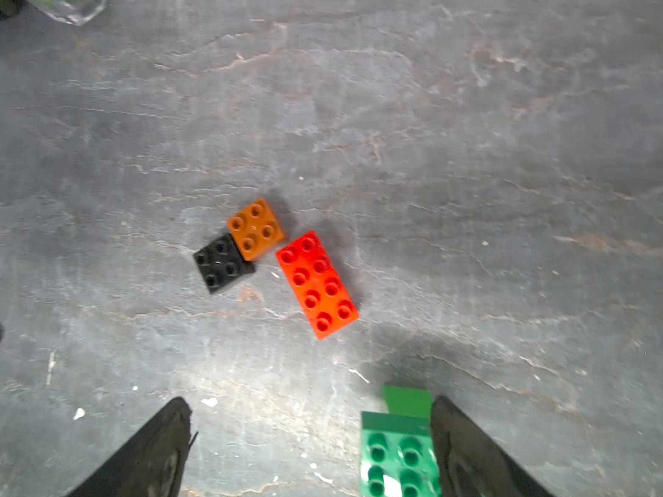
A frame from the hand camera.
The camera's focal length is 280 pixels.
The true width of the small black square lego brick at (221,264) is 3.1 cm.
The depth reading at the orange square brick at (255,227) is 20.1 cm.
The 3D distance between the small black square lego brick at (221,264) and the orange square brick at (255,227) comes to 3.5 cm.
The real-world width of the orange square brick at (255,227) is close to 3.3 cm.
